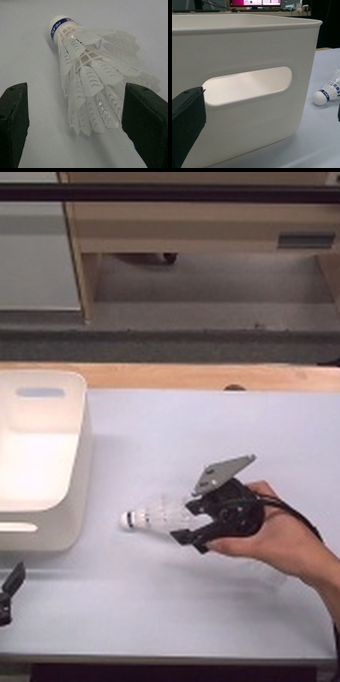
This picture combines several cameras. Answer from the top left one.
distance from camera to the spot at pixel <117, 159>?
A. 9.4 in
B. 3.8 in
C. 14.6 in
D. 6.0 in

D.

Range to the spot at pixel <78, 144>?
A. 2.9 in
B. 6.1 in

B.

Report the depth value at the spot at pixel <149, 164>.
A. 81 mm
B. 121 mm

A.

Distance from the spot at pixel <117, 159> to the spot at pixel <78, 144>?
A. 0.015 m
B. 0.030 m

B.

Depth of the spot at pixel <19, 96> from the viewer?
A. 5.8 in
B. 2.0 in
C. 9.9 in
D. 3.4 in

D.

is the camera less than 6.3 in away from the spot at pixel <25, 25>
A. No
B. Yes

A.

